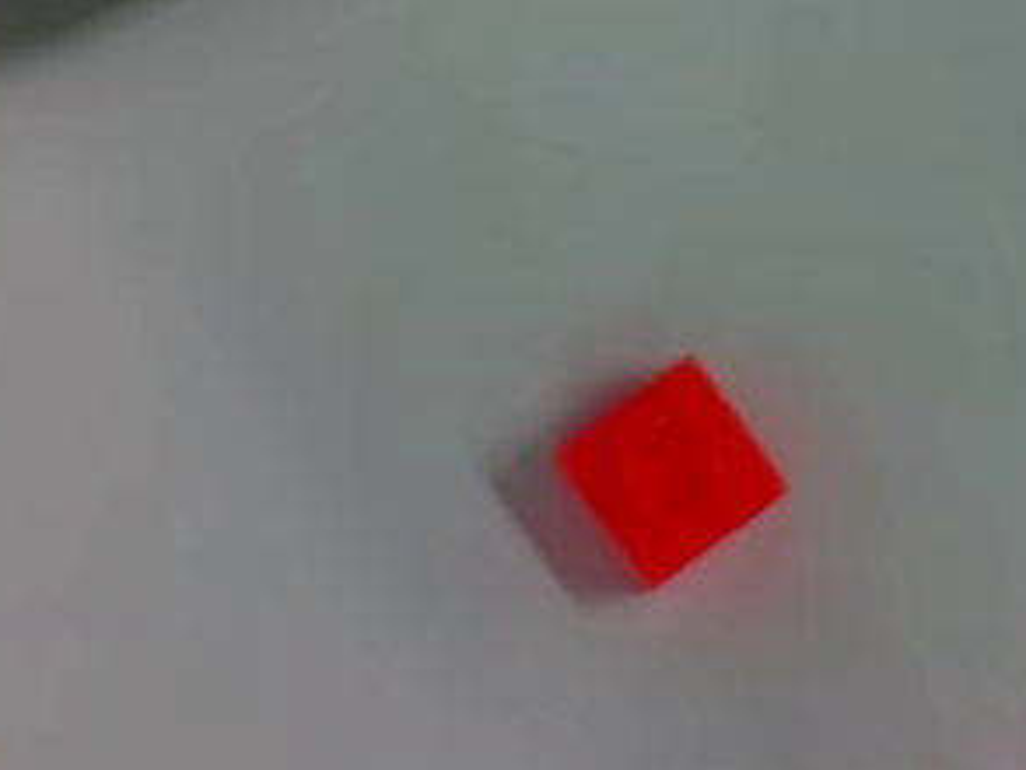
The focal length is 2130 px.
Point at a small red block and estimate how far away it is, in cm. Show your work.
Location: (670, 467)
Edge pixels: (601, 521), (741, 421)
Size in pixels = √((741 - 601)² + (521 - 421)²) = 172 px
Actual size ≈ 1.5 cm
Depth = focal length · actual size / size in pixels = 2130 · 1.5 / 172 = 18.6 cm
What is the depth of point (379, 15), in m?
0.200
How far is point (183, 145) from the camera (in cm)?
19.6
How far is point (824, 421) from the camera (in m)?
0.197
